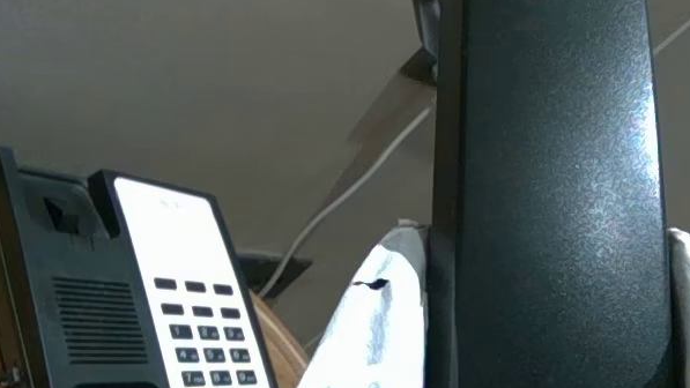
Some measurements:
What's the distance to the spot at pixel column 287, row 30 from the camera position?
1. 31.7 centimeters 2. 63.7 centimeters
2

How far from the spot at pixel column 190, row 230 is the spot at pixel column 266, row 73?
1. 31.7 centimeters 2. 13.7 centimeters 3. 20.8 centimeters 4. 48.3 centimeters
3

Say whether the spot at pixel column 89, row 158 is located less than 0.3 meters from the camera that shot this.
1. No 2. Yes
1

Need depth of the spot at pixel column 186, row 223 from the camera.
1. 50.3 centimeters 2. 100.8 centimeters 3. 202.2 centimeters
1

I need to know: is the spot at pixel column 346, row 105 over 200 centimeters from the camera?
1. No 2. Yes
1

